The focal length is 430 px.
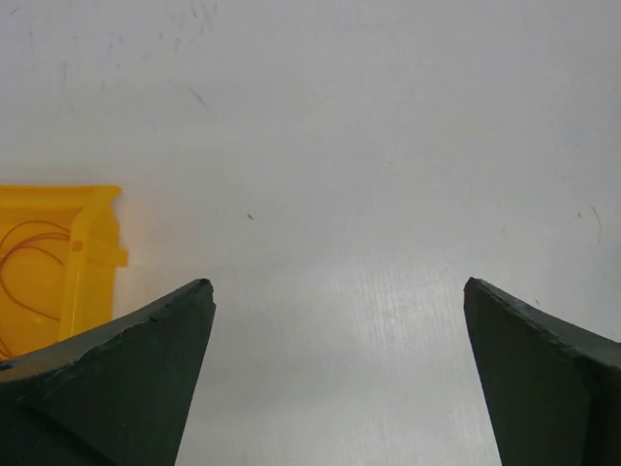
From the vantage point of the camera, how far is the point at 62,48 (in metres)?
0.40

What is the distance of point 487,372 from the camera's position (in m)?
0.12

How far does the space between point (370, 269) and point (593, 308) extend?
0.20 metres

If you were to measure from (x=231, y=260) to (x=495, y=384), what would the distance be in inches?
10.99

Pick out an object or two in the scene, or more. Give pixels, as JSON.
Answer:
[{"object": "hair-thin reddish-brown cable", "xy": [9, 281]}]

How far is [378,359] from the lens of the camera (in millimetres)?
351

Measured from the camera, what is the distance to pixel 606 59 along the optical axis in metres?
0.40

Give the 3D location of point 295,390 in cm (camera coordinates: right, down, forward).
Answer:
(-1.2, 12.9, 34.8)

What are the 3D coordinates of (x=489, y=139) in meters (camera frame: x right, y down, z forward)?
(0.168, -0.088, 0.385)

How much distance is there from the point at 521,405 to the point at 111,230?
13.20 inches

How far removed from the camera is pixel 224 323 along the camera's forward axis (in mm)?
358

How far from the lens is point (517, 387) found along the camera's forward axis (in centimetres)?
9.9

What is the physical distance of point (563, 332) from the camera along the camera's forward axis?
0.296 feet

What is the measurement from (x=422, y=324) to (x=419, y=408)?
0.226ft

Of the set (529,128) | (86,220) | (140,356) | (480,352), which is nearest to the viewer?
(140,356)

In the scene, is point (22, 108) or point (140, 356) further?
point (22, 108)

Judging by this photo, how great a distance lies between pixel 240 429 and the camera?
0.34 meters

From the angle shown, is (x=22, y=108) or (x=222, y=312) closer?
(x=222, y=312)
